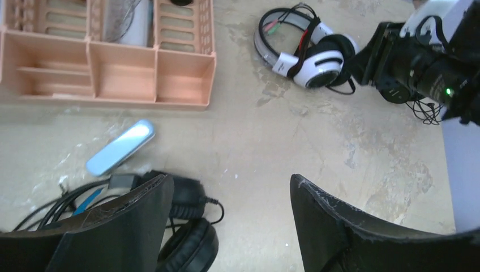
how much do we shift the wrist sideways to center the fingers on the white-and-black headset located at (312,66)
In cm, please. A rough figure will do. right by 13
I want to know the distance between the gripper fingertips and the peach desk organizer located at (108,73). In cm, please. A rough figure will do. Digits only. 31
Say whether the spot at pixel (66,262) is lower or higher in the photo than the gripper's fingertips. lower
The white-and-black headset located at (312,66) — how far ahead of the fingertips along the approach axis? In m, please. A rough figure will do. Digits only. 0.30
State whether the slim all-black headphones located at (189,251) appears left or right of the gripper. left
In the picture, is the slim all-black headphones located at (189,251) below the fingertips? yes
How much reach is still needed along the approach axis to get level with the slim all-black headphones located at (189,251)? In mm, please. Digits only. 17
